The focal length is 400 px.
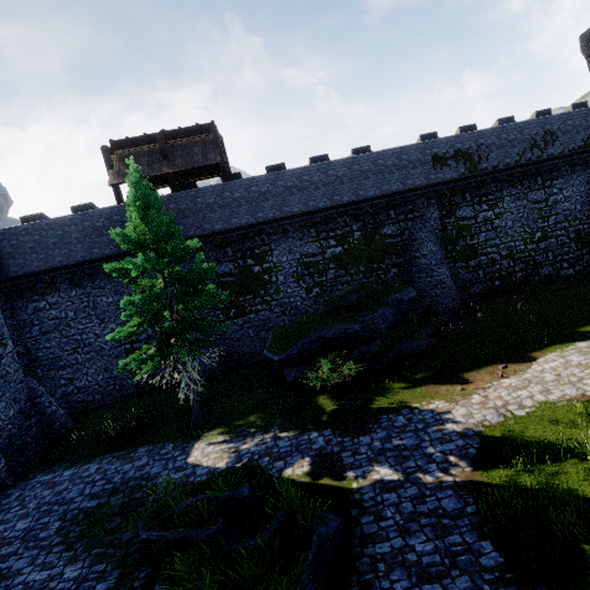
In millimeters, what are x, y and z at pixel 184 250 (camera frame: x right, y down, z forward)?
(-4110, -1714, 15395)

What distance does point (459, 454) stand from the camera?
10.9 metres

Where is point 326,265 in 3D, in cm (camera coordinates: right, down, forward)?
(199, -182, 2385)

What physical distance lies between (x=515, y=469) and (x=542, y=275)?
19.2 metres

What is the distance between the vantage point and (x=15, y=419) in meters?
18.5

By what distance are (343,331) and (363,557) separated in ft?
35.2

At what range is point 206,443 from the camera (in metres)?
15.5

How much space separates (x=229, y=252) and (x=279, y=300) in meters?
4.06

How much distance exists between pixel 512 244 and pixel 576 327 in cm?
908

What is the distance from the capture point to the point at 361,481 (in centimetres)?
1088

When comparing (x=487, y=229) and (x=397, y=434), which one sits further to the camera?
(x=487, y=229)

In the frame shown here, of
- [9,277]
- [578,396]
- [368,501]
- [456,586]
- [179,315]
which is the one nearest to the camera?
[456,586]

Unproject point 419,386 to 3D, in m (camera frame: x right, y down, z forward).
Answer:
(5.00, 3.59, 15.61)

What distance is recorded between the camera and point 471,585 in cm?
719

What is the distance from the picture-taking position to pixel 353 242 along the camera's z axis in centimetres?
2369

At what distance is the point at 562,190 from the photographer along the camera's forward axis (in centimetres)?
2378

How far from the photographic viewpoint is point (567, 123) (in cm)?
2256

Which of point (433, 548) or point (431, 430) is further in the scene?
point (431, 430)

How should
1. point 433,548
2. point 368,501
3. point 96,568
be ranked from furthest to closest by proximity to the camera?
point 96,568 > point 368,501 > point 433,548

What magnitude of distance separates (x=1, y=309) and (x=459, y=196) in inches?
1051

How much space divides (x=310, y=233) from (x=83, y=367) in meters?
15.0

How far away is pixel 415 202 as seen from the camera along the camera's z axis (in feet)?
76.5

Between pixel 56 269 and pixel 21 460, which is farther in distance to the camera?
pixel 56 269
